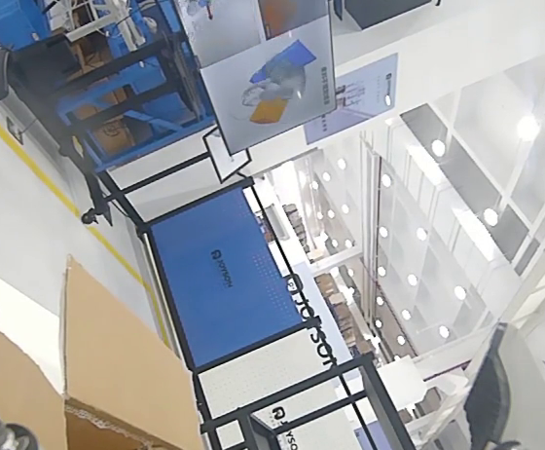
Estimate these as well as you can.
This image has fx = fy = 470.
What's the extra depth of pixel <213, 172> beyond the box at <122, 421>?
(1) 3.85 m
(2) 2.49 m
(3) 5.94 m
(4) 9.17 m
1
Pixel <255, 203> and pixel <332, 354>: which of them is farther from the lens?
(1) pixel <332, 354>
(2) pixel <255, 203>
2
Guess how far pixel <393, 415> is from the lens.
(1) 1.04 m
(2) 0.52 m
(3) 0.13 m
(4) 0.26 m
1
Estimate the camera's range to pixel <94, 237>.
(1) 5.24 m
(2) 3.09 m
2
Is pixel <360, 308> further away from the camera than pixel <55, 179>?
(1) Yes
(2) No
1
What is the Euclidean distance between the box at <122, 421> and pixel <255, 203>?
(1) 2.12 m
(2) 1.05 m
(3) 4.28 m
3
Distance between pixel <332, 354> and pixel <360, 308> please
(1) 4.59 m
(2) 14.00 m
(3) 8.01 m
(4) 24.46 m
1
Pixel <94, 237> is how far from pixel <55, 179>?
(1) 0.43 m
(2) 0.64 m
1
